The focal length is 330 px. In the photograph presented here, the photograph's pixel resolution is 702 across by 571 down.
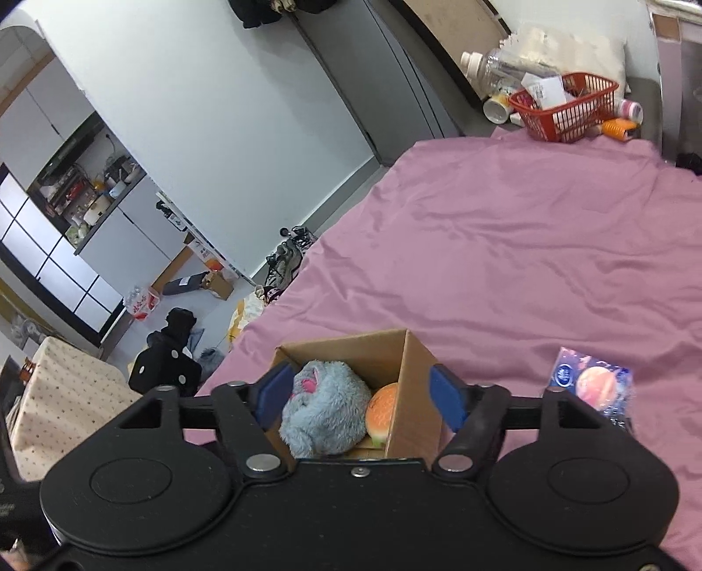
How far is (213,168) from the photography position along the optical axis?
1.240 meters

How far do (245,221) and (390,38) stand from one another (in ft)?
3.279

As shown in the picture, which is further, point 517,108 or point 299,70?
point 299,70

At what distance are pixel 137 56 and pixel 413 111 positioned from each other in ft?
3.988

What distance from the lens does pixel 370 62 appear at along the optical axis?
44.96 inches

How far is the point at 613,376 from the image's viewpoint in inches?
7.71

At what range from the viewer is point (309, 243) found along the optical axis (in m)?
1.385

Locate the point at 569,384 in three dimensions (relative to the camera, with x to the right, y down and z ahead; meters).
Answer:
(0.165, 0.075, 0.212)

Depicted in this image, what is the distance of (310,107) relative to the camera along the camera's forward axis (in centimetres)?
137.7

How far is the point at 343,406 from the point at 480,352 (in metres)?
0.139

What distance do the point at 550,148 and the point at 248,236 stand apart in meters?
1.299

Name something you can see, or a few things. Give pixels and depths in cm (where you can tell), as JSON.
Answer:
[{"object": "open cardboard box", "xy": [417, 364], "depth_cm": 25.0}, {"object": "red basket", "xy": [566, 109], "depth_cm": 38.7}, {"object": "blue tissue packet", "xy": [590, 381], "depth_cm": 20.4}, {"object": "fluffy grey-blue plush", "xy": [324, 409], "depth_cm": 27.7}, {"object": "burger plush", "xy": [383, 410]}]

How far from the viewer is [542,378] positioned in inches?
9.79

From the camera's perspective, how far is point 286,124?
1343mm

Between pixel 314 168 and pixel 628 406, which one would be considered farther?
pixel 314 168

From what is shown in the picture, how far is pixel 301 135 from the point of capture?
140.5 cm

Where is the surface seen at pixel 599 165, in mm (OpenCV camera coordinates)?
(345, -178, 353)

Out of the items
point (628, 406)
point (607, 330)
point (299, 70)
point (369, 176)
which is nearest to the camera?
point (628, 406)
